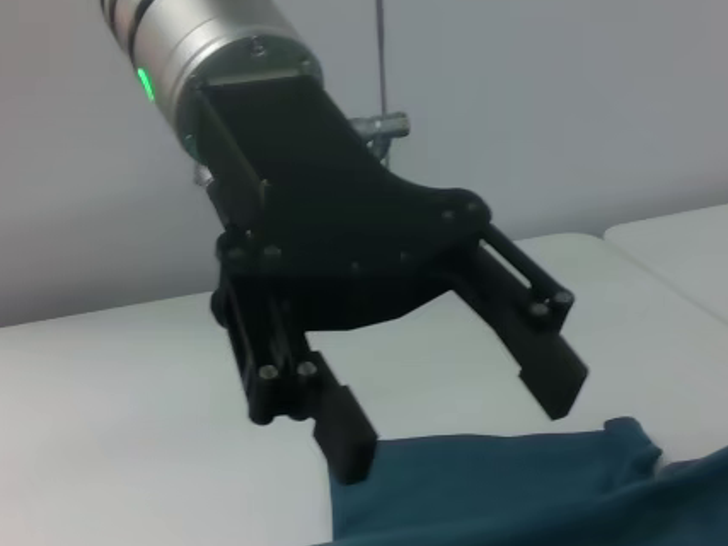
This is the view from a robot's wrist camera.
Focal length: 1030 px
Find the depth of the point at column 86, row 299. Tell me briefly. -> Depth: 84.0 centimeters.
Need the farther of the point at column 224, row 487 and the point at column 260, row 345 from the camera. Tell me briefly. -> It's the point at column 224, row 487.
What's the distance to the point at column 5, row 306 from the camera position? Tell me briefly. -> Roughly 82.6 centimeters.
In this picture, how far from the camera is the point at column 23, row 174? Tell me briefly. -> 78.7 centimeters.
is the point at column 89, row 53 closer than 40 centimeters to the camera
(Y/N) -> N.
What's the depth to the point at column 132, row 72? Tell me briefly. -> Its depth is about 77.7 centimeters.
